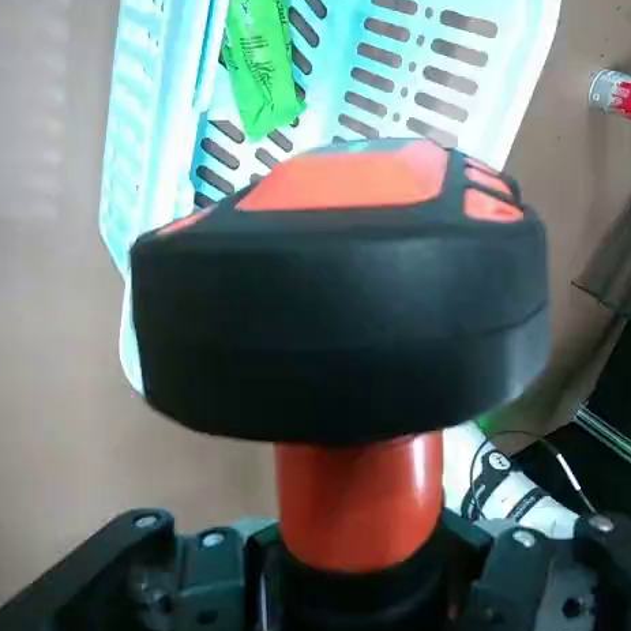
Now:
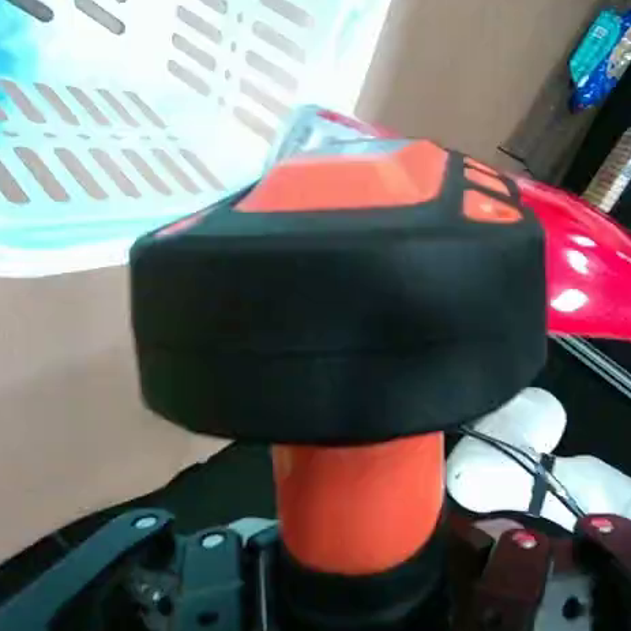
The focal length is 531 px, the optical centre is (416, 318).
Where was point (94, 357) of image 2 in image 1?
[209, 480]
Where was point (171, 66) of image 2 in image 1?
hidden
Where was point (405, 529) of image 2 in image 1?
moved
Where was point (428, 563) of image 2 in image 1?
on the gripper
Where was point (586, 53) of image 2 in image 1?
out of view
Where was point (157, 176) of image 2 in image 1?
hidden
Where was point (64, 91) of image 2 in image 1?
hidden
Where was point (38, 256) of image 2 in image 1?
hidden
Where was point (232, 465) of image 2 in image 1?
hidden
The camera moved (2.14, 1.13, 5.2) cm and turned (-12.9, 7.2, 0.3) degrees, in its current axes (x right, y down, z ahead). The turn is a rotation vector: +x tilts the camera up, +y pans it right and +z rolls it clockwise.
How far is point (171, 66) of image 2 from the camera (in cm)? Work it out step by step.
Same point in image 1: hidden, so can't triangulate
Estimated depth: about 39.6 cm
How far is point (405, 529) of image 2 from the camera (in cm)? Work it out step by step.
Same point in image 1: it moved, so can't triangulate
Estimated depth: about 9.9 cm
